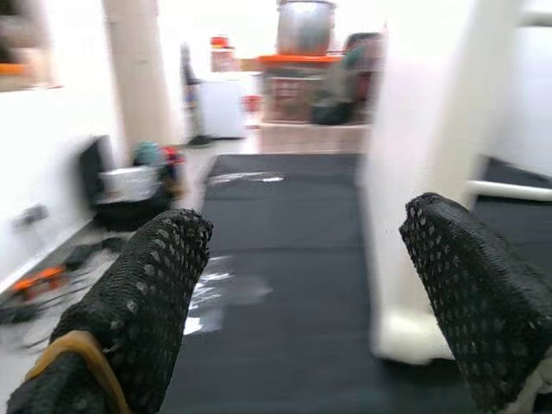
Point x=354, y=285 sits 41.2 cm from the camera.
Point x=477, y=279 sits 6.7 cm from the camera.
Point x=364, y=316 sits 36.3 cm from the camera.
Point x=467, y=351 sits 7.0 cm from the camera.
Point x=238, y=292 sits 39.6 cm from the camera.
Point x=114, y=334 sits 5.8 cm from the camera.
